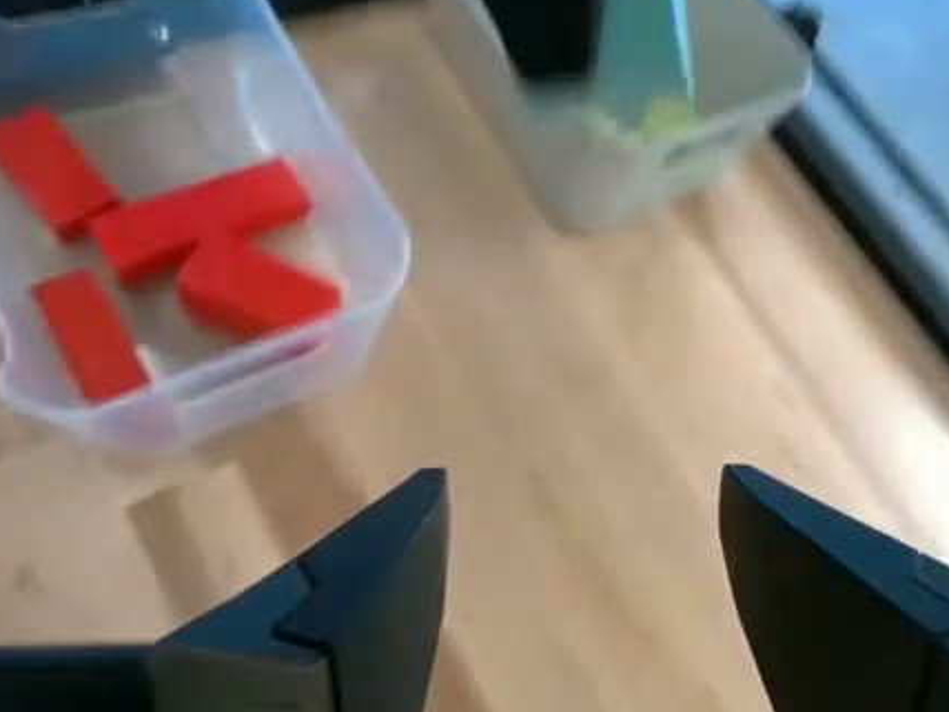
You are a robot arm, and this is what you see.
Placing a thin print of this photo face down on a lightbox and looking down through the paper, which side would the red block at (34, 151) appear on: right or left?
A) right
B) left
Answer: A)
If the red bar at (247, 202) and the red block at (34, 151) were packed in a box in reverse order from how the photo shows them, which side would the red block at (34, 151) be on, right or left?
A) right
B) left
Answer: A)
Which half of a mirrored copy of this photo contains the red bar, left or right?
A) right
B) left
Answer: A)
